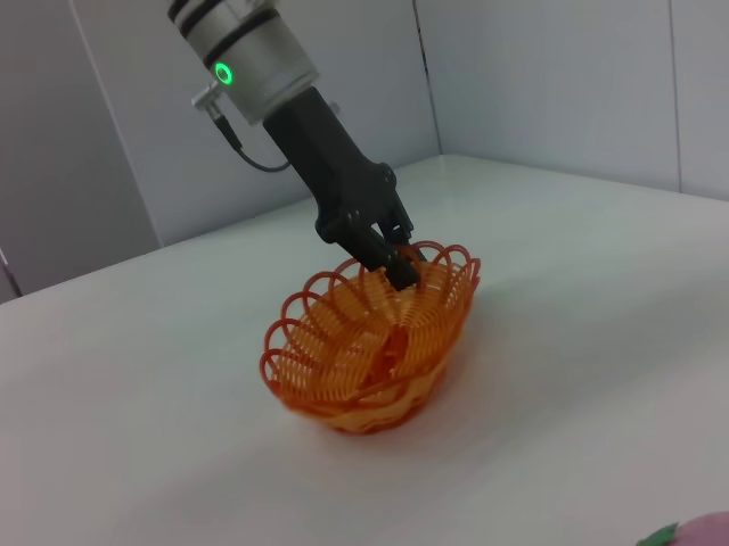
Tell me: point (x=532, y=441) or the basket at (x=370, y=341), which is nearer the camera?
Of the two, point (x=532, y=441) and the basket at (x=370, y=341), the one nearest the camera is point (x=532, y=441).
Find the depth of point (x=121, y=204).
Seen from the camera, point (x=121, y=204) lies at a depth of 847 millimeters.
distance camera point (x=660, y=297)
From the lens, point (x=660, y=297) is about 426 millimeters away.
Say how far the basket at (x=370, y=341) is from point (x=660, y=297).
Going straight from the basket at (x=370, y=341) to point (x=660, y=297) covers 180 millimeters.
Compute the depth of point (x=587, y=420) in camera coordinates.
The z-distance from the camera to point (x=587, y=420) is 332 millimeters.
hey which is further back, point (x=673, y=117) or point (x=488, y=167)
Between point (x=488, y=167) and point (x=673, y=117), the one that lies farther from the camera is point (x=488, y=167).
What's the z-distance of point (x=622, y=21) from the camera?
The z-distance from the camera to point (x=622, y=21) is 594 millimeters.
